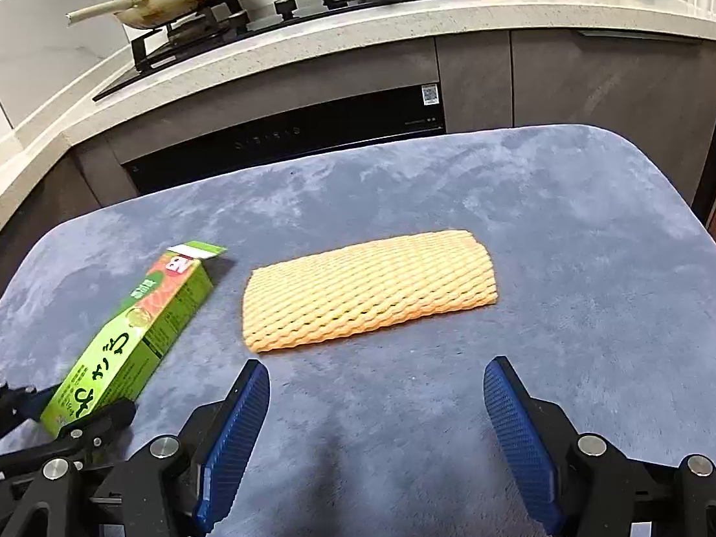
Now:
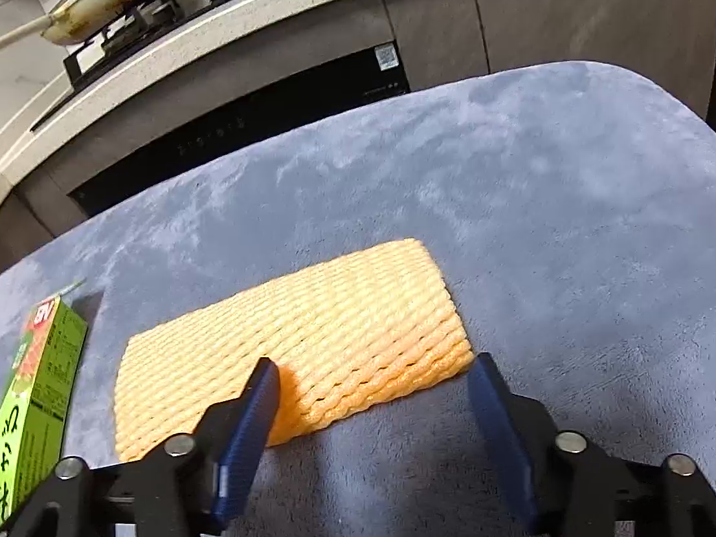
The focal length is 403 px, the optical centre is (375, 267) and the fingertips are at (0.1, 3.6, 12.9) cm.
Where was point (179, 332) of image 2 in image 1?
[300, 267]
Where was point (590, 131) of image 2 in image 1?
[582, 176]
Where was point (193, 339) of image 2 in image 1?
[314, 272]
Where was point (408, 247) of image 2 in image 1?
[463, 235]
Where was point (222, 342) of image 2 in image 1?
[341, 269]
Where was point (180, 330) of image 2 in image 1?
[301, 266]
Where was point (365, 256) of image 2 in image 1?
[436, 236]
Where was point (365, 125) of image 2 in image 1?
[425, 151]
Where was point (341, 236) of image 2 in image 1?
[413, 221]
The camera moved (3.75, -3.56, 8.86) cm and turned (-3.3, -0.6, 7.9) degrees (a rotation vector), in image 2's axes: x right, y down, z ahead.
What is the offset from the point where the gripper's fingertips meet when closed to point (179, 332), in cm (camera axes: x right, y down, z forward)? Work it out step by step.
Same point in image 1: (300, 267)
Lens distortion: too large to triangulate
Estimated depth ≈ 14.6 cm
Right of the camera ≈ -7.9 cm
Down from the camera ≈ 2.6 cm
Offset = (right, down, depth) - fingertips = (-7.9, 2.6, 14.6) - (0.1, 3.6, 12.9) = (-8.0, -1.0, 1.7) cm
Would closing now pinch that exact spot? no
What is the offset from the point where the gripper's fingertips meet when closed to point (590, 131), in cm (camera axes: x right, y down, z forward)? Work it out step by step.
Same point in image 1: (582, 176)
Lens distortion: too large to triangulate
Estimated depth ≈ 17.6 cm
Right of the camera ≈ 10.9 cm
Down from the camera ≈ -6.9 cm
Offset = (right, down, depth) - fingertips = (10.9, -6.9, 17.6) - (0.1, 3.6, 12.9) = (10.8, -10.5, 4.7) cm
Would closing now pinch that exact spot? no
